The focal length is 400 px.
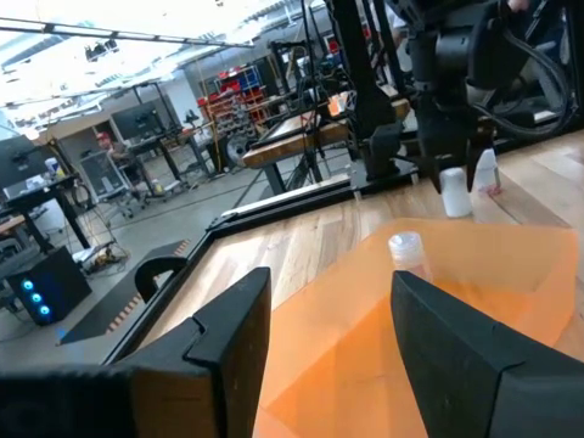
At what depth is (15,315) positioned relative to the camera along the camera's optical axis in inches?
145.09

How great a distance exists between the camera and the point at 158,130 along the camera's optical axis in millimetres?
5346

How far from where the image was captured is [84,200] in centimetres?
498.0

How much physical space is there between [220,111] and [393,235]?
185.93 inches

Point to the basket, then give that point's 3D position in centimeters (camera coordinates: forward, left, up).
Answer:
(505, 278), at (36.1, -19.9, -5.5)

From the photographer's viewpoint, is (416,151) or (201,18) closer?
(416,151)

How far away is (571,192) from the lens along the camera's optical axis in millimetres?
505

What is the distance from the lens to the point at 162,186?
5368mm

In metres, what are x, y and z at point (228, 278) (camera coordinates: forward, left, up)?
(0.659, 0.106, -0.098)

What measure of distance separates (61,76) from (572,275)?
587.3cm

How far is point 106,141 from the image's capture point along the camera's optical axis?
5.221 metres

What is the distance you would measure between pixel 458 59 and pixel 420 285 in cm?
37.2

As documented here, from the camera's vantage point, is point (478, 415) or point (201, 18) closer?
point (478, 415)

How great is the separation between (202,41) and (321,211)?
5.106 metres

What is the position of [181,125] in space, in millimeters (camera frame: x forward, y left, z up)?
(5316, 1474, 1246)

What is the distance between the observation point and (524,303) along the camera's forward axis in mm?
347

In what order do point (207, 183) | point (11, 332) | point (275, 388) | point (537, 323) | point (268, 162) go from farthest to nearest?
1. point (207, 183)
2. point (11, 332)
3. point (268, 162)
4. point (275, 388)
5. point (537, 323)

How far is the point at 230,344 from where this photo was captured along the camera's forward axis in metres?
0.069
